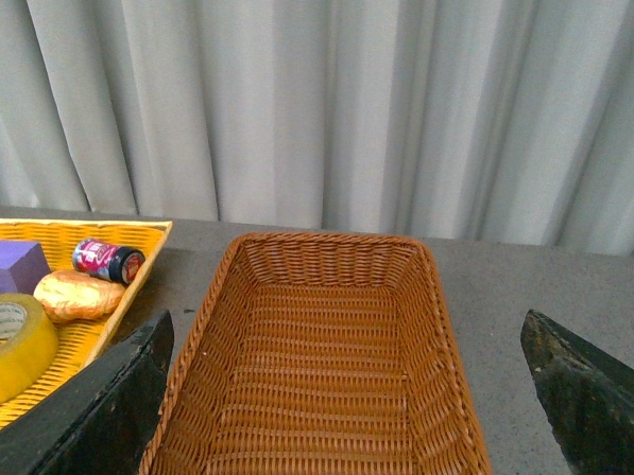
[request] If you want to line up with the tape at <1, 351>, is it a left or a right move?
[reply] left
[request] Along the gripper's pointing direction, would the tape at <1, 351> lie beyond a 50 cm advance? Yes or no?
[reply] No
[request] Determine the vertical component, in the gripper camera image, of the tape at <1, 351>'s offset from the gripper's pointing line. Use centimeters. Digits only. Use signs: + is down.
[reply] 22.7
